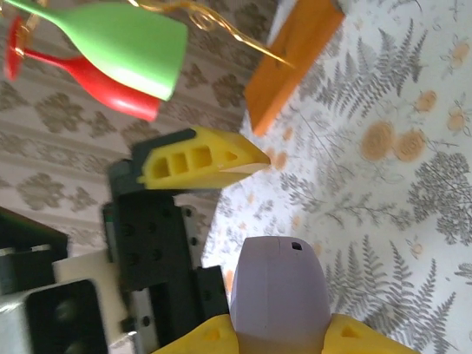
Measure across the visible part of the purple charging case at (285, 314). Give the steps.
True span ≈ 2.6 cm
Edges: (231, 319), (330, 311)
Span in the image = √((330 − 231)² + (319 − 311)²) = 99 px
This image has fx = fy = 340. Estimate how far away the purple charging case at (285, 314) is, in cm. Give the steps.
Depth = focal length × true span ÷ span in the image = 340 × 2.6 ÷ 99 = 8.9 cm
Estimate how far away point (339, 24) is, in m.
0.424
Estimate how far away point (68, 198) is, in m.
0.609
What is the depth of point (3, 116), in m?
0.538
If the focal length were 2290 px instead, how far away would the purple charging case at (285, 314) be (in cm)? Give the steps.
Depth = focal length × true span ÷ span in the image = 2290 × 2.6 ÷ 99 = 60.1 cm
